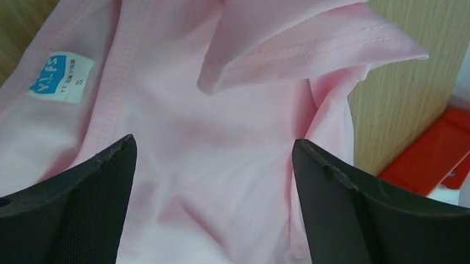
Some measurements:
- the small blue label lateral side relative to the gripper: left
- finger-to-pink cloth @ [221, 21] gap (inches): 2.5
